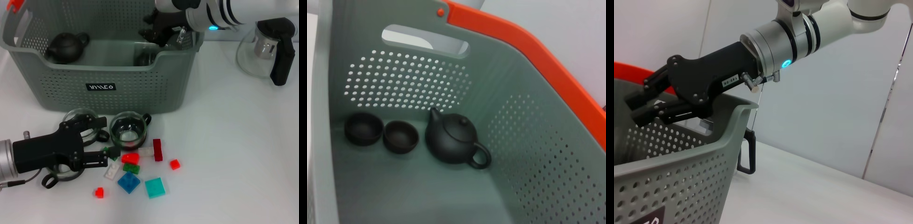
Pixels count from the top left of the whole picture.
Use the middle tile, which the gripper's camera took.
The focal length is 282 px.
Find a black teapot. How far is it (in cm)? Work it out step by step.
Pixel: (452, 139)
Edges: (454, 163), (464, 117)
Span in pixels = √((464 - 454)² + (163 - 117)²) = 47 px
Physical span ≈ 6.9 cm
Distance from the camera = focal length × physical span / span in pixels = 282 × 6.9 / 47 = 41.4 cm
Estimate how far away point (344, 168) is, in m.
0.335
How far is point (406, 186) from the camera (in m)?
0.356
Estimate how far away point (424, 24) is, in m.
0.318
